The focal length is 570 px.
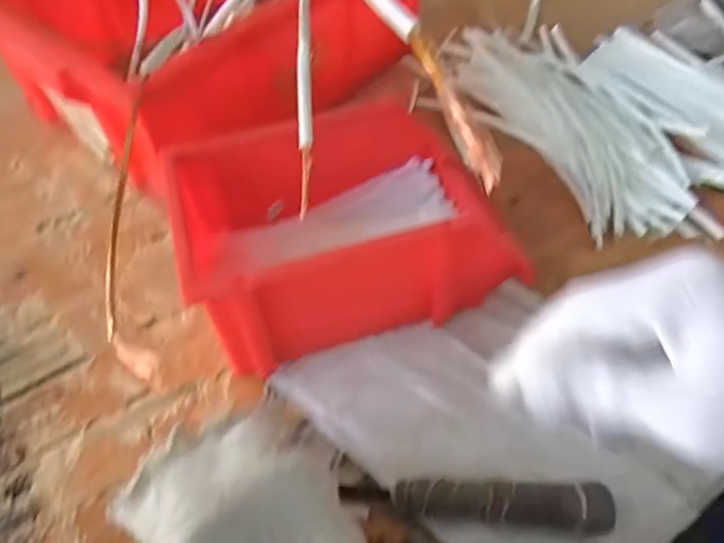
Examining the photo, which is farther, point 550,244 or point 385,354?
point 550,244

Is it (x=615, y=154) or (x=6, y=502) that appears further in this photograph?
(x=615, y=154)

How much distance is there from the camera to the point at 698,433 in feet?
0.69

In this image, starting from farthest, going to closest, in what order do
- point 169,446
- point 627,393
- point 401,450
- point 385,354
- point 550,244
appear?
point 550,244 > point 385,354 > point 401,450 > point 169,446 > point 627,393

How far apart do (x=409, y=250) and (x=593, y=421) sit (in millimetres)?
177

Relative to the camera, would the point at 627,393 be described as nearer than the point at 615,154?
Yes

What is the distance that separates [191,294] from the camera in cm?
34.1

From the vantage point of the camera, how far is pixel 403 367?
0.43 meters

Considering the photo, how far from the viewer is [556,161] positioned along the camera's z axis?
561 mm

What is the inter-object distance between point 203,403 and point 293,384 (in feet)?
0.22

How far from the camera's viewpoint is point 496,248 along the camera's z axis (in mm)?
400

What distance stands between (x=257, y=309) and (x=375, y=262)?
8.4 cm

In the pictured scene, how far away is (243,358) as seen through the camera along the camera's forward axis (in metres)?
0.40

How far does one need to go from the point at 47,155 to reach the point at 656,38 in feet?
2.24

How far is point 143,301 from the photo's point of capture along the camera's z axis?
0.49 m

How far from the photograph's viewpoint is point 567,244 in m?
0.51

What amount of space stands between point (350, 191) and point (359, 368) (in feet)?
0.56

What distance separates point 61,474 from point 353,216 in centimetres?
30.4

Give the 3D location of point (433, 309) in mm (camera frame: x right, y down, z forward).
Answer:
(54, 29, 433)

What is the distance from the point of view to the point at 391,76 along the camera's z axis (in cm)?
68.1

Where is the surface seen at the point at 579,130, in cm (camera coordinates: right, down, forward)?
(21.3, -13.9, 56.3)

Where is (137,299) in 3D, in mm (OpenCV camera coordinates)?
(-196, 24, 491)

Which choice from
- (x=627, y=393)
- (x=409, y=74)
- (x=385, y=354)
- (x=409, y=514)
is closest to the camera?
(x=627, y=393)
